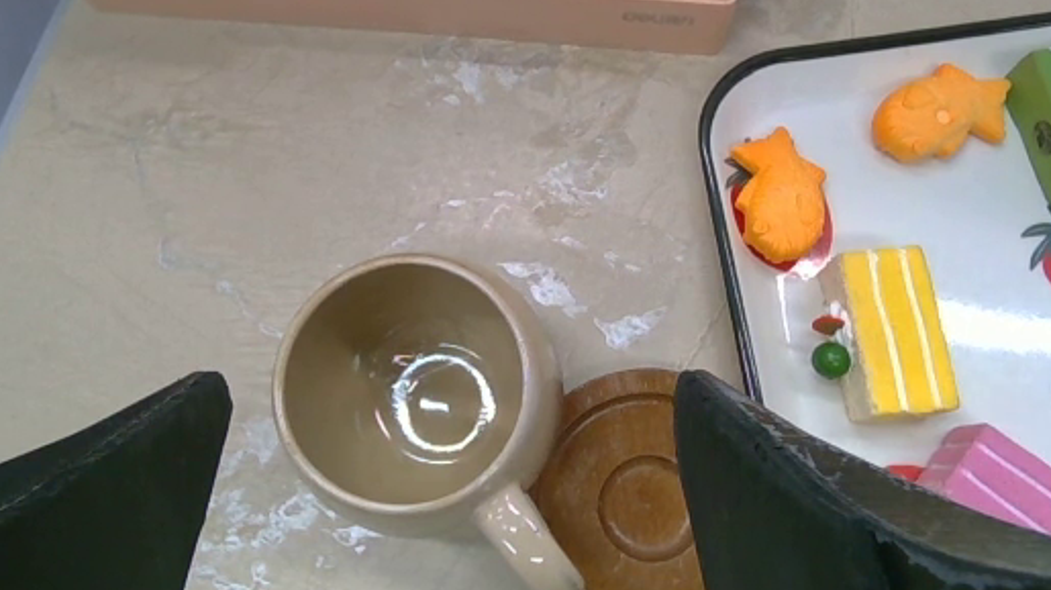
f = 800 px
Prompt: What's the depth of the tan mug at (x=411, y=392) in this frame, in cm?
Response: 33.2 cm

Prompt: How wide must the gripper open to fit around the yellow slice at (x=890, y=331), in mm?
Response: 35 mm

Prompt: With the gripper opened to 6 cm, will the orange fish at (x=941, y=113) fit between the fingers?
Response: yep

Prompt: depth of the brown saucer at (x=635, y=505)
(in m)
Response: 0.315 m

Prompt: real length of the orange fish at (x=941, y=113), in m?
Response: 0.061 m

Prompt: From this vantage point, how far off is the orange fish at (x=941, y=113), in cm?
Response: 33.6 cm

